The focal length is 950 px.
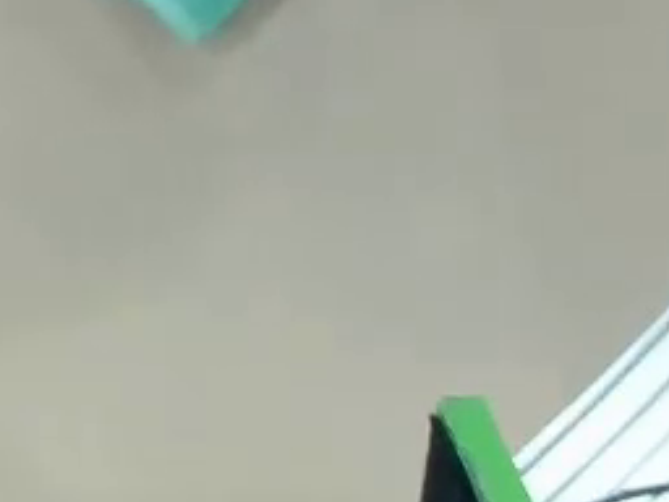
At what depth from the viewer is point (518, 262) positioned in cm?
42.2

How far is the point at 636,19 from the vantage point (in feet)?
1.325

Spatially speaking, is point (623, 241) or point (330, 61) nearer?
point (330, 61)

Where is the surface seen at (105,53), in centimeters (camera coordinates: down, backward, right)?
(-8.4, -39.0, -9.7)

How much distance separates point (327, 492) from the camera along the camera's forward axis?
43.8 centimetres

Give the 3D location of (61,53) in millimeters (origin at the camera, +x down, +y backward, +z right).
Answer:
(-85, -389, -116)

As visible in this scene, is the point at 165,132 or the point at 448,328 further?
the point at 448,328

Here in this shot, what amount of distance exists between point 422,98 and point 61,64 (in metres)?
0.156

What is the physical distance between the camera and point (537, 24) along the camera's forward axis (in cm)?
40.1

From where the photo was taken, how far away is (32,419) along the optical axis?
1.385ft

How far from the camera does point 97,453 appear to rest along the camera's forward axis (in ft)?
1.402

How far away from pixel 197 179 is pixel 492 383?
0.163m

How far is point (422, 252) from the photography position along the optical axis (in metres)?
0.418

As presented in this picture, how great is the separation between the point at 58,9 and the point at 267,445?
0.217 metres

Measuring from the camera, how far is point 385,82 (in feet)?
1.318

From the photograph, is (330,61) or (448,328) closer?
(330,61)

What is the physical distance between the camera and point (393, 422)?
43.3 centimetres

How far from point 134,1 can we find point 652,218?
9.88 inches

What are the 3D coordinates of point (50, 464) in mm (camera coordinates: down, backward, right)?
(102, -427, -131)

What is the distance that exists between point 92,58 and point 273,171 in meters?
0.092

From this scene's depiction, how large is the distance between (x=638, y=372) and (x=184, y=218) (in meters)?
0.330
